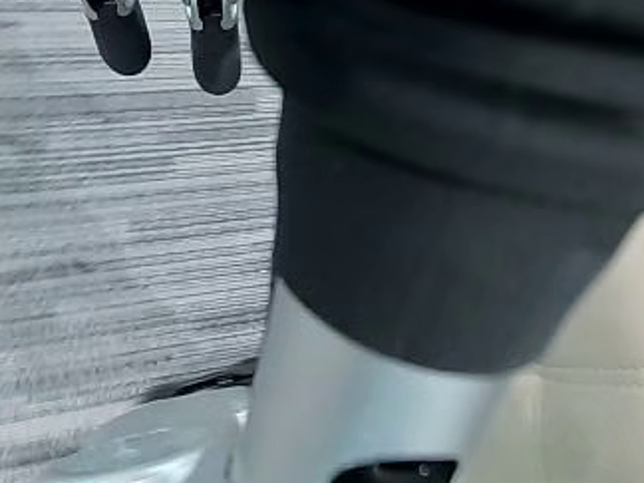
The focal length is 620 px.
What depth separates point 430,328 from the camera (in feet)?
0.21

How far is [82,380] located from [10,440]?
66 mm

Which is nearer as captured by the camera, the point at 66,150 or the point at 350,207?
the point at 350,207

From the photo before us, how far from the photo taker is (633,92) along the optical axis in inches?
2.22

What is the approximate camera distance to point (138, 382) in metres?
0.50

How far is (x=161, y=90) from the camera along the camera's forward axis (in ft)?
1.93

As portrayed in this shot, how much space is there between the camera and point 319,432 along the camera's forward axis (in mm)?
71

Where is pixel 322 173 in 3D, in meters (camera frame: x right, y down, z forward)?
(0.000, -0.007, 0.062)

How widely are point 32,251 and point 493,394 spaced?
50.3 centimetres

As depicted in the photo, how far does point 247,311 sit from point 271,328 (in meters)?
0.48

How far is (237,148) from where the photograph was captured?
0.60 meters

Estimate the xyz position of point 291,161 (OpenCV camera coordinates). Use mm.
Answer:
(-3, -8, 65)

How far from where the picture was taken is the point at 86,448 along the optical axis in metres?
0.47

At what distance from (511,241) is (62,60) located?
1.939 feet

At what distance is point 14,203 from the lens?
507 mm

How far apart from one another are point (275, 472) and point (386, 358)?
0.02m

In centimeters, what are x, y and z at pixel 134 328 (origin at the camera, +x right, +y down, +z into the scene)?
(-15.9, 7.4, 51.4)

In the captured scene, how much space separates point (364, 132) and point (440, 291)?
0.02 m

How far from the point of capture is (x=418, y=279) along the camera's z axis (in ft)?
0.20

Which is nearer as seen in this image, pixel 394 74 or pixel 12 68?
pixel 394 74

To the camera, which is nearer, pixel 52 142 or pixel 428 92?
pixel 428 92
